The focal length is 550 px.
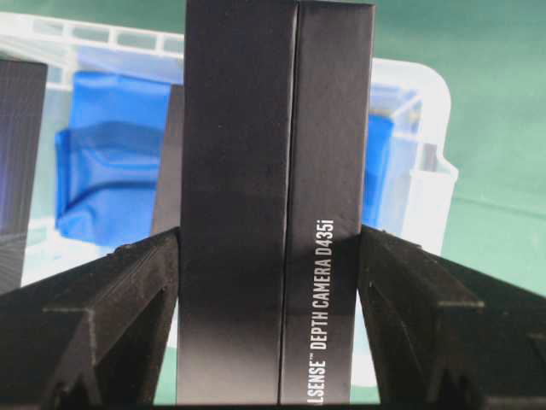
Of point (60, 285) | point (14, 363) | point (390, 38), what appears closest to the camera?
point (14, 363)

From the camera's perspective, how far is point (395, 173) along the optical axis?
1.323 ft

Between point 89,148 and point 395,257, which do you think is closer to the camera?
point 395,257

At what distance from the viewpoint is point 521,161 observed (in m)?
0.46

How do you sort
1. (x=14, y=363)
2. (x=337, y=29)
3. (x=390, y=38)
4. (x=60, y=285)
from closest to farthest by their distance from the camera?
(x=14, y=363), (x=60, y=285), (x=337, y=29), (x=390, y=38)

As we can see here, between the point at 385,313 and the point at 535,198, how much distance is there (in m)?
0.39

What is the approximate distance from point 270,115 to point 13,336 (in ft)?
0.25

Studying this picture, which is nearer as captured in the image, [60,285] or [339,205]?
[60,285]

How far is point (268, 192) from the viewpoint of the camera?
0.450ft

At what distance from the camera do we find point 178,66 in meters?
0.37

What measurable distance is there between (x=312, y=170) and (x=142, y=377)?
6.2cm

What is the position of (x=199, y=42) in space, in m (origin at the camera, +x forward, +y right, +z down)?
(0.131, -0.017, -0.040)

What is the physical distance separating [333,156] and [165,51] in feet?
0.76

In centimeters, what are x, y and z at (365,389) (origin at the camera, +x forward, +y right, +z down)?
(50.6, 8.8, 16.1)

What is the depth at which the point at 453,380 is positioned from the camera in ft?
0.29

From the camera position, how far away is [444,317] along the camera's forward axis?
0.09 metres

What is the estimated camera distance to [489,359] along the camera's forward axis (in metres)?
0.08

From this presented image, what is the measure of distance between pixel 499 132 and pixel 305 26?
0.38 meters

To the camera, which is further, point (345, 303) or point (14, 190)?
point (14, 190)

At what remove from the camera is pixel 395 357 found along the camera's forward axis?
12.3 cm

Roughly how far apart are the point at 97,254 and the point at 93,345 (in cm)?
43.2

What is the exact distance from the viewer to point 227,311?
13.7cm

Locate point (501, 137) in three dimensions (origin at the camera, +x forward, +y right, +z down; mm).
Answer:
(462, 193, -63)
